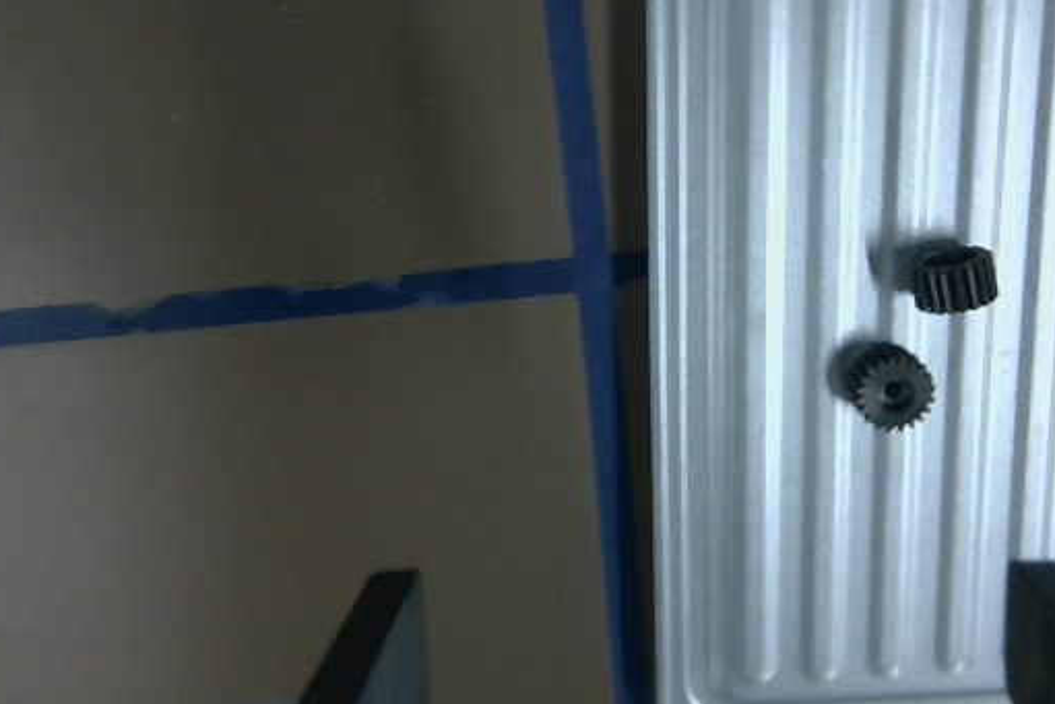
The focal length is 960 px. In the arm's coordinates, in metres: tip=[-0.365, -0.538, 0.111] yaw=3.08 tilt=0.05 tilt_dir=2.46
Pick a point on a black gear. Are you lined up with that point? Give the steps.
Black gear: at (888, 385)
Going straight down, the gripper lands at: (665, 390)
Gap right in the picture ≈ 0.063 m
Gap up in the picture ≈ 0.001 m
Picture right, in the arm's axes = (cos(yaw), sin(yaw)) = (cos(3.08), sin(3.08)) = (-0.998, 0.062)
Picture up, in the arm's axes = (-sin(yaw), cos(yaw)) = (-0.062, -0.998)
Move = gap right · picture right + gap up · picture up = 0.063 · (-0.998, 0.062) + 0.001 · (-0.062, -0.998) = (-0.063, 0.003) m
Target = tip + move = (-0.365, -0.538) + (-0.063, 0.003) = (-0.428, -0.535) m
Length of the move = √((-0.063)² + 0.003²) = 0.063 m
Lined up (within 0.02 m)? 0.063 ≥ 0.02, so no
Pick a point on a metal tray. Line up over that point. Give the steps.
Metal tray: at (1016, 46)
Going straight down, the gripper lands at: (665, 390)
Gap right in the picture ≈ 0.096 m
Gap up in the picture ≈ 0.093 m
Picture right, in the arm's axes = (cos(yaw), sin(yaw)) = (cos(3.08), sin(3.08)) = (-0.998, 0.062)
Picture up, in the arm's axes = (-sin(yaw), cos(yaw)) = (-0.062, -0.998)
Move = gap right · picture right + gap up · picture up = 0.096 · (-0.998, 0.062) + 0.093 · (-0.062, -0.998) = (-0.102, -0.087) m
Target = tip + move = (-0.365, -0.538) + (-0.102, -0.087) = (-0.467, -0.625) m
Length of the move = √((-0.102)² + (-0.087)²) = 0.134 m
Lined up already (within 0.02 m)? 0.134 ≥ 0.02, so no
